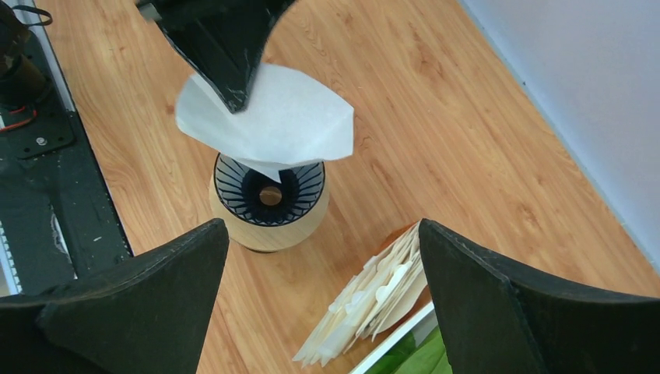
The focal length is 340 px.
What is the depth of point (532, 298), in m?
0.07
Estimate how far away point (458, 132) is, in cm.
57.3
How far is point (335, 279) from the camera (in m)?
0.46
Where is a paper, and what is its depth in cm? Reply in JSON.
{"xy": [289, 132], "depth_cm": 23.4}
